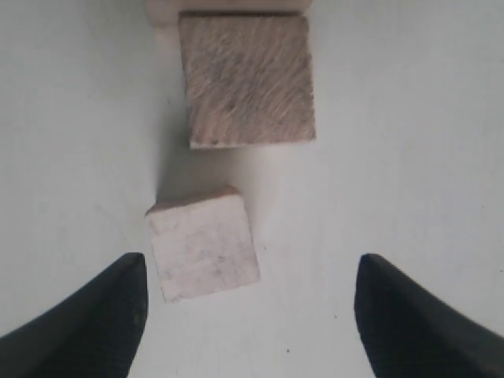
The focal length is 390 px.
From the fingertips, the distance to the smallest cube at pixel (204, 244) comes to 1.1 in.
